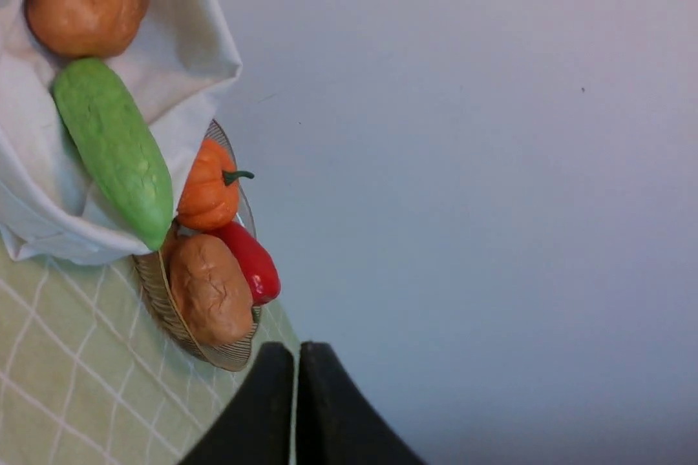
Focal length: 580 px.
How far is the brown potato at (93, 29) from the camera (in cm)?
33.6
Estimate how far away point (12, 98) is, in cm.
32.3
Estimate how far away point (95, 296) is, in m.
0.38
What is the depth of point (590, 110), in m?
0.60
